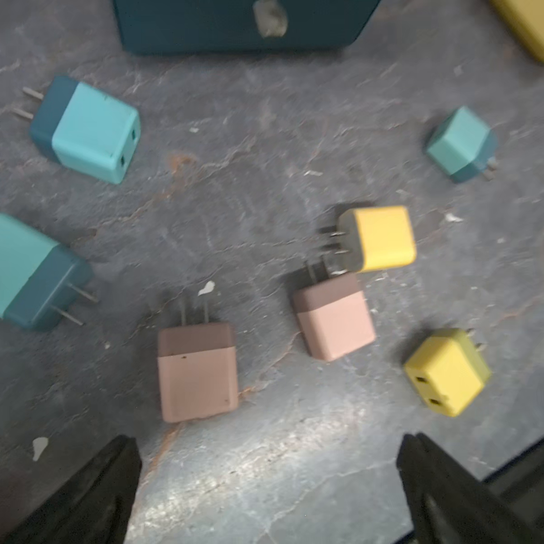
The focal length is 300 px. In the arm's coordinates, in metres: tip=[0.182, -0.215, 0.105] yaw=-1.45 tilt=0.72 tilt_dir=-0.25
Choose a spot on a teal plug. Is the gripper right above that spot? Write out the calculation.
Teal plug: pixel (13, 270)
Spot straight below the gripper: (225, 402)
Offset right in the image ~ -0.104 m
Offset up in the image ~ 0.061 m
Image right, in the arm's axes = (cos(yaw), sin(yaw)) = (cos(-1.45), sin(-1.45)) = (0.121, -0.993)
Image up, in the arm's axes = (-sin(yaw), cos(yaw)) = (0.993, 0.121)
Move = offset right * image right + offset up * image up = -0.104 * (0.121, -0.993) + 0.061 * (0.993, 0.121) = (0.048, 0.111) m
New position = tip + move = (0.182, -0.215) + (0.048, 0.111) = (0.230, -0.104) m
Distance to move = sqrt(0.048**2 + 0.111**2) = 0.121 m
Lined up (within 0.02 m)? 0.121 >= 0.02, so no
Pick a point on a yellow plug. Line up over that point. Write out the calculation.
Yellow plug: pixel (448, 372)
Spot straight below the gripper: (225, 402)
Offset right in the image ~ 0.152 m
Offset up in the image ~ 0.010 m
Image right, in the arm's axes = (cos(yaw), sin(yaw)) = (cos(-1.45), sin(-1.45)) = (0.121, -0.993)
Image up, in the arm's axes = (-sin(yaw), cos(yaw)) = (0.993, 0.121)
Move = offset right * image right + offset up * image up = 0.152 * (0.121, -0.993) + 0.010 * (0.993, 0.121) = (0.028, -0.150) m
New position = tip + move = (0.182, -0.215) + (0.028, -0.150) = (0.210, -0.365) m
Distance to move = sqrt(0.028**2 + (-0.150)**2) = 0.153 m
Already lined up (within 0.02 m)? 0.153 >= 0.02, so no
